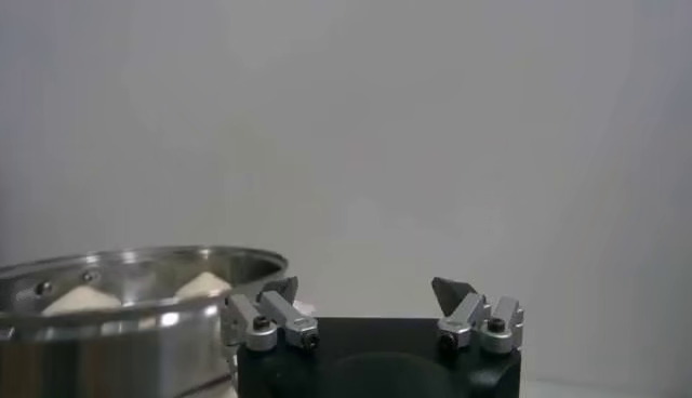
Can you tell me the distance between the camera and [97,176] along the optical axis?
0.816 meters

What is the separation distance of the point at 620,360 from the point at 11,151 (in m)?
1.375

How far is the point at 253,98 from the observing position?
0.688 meters

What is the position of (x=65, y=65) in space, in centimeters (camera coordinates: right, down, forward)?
(-68.5, -32.5, 84.5)

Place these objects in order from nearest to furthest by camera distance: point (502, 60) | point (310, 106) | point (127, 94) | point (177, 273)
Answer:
1. point (177, 273)
2. point (502, 60)
3. point (310, 106)
4. point (127, 94)

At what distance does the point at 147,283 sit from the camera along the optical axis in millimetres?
477

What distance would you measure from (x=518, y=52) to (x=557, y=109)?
0.351ft

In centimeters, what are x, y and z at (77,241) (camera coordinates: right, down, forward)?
(-65.1, 9.8, 83.8)

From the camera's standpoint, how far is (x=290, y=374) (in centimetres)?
12.9

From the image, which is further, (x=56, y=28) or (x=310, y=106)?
(x=56, y=28)

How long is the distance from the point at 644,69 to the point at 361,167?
1.436ft

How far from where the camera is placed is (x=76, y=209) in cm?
83.8

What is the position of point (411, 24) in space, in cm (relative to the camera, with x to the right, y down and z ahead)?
(10.3, -29.5, 59.1)

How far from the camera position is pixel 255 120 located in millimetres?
688

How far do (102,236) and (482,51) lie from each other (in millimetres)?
885

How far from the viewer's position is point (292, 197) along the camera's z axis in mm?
666

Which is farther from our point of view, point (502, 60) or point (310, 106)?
point (310, 106)

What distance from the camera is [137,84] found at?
30.61 inches

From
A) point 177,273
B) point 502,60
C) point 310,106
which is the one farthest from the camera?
point 310,106

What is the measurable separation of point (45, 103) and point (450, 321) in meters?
1.106

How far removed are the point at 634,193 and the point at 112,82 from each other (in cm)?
102.8

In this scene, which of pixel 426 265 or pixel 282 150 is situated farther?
pixel 282 150

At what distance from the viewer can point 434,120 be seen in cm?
58.7
